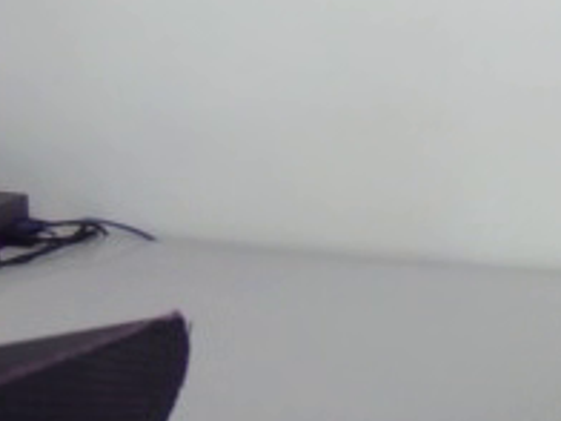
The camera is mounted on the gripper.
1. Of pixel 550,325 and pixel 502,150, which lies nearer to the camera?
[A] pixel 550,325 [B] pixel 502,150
[A]
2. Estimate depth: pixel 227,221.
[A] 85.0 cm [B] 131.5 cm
[A]
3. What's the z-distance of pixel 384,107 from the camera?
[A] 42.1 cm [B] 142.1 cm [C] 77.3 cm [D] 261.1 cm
[C]
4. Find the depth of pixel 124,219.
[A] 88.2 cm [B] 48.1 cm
[A]
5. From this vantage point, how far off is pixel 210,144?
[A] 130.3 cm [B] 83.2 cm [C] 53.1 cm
[B]
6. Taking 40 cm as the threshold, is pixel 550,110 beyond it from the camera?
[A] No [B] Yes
[B]
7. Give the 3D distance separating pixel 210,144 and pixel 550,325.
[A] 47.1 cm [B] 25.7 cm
[A]
